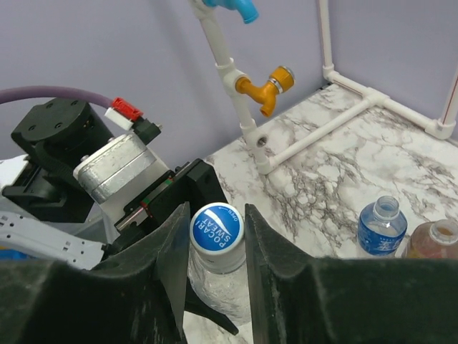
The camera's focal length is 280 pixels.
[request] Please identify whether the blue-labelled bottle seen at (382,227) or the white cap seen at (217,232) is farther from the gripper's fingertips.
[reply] blue-labelled bottle
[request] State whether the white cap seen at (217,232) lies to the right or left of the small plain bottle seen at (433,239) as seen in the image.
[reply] left
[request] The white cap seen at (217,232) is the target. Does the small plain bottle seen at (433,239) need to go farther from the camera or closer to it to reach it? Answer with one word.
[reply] closer
